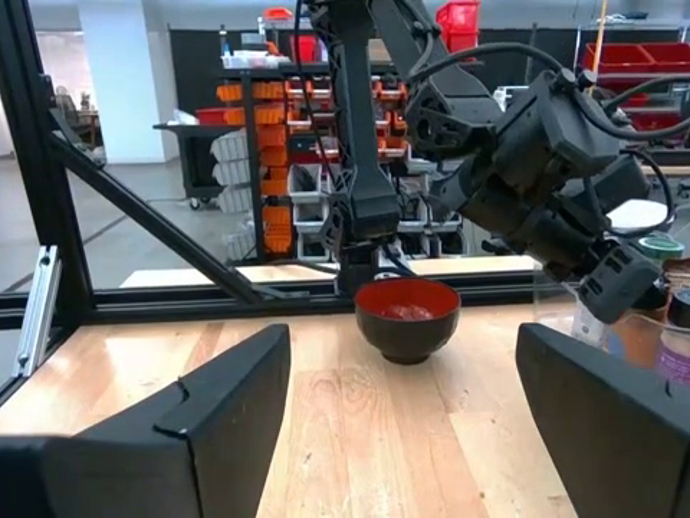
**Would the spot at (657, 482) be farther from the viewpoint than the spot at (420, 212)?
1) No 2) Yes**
1) No

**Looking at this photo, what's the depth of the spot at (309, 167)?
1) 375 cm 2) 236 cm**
2) 236 cm

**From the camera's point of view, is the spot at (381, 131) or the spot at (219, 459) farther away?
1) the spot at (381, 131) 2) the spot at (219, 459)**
1) the spot at (381, 131)

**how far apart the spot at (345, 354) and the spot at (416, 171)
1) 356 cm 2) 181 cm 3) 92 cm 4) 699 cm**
2) 181 cm

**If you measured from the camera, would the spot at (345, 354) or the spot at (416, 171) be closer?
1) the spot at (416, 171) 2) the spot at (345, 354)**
2) the spot at (345, 354)

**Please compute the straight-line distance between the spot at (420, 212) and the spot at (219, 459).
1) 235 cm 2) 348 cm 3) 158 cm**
1) 235 cm

